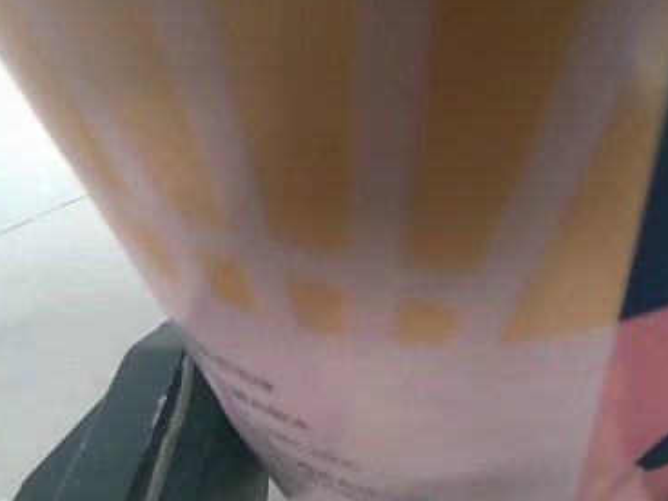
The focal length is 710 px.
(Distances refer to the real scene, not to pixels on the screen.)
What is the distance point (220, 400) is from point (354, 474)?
0.015 m

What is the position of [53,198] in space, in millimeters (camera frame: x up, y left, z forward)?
(12, 67, 177)

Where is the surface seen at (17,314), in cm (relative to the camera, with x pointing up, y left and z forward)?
(-1.4, 6.6, 15.4)

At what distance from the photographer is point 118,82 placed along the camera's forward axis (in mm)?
44

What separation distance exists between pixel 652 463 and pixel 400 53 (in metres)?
0.041

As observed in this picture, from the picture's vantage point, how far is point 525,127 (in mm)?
38

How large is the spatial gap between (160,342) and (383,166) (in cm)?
4.0

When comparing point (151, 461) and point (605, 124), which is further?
point (151, 461)

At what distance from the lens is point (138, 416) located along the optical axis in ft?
0.209

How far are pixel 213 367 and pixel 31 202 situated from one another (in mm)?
135

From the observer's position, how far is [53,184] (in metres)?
0.180

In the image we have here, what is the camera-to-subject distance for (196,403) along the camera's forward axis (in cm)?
6.7

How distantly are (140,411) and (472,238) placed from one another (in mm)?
36

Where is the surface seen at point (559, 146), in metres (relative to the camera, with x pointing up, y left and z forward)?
(0.006, -0.013, 0.039)

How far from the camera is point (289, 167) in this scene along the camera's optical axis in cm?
4.3

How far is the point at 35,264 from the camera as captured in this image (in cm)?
16.3

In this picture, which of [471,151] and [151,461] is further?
[151,461]

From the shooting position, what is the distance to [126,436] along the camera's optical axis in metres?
0.062

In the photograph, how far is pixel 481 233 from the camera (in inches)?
1.69

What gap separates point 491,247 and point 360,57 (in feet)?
0.048
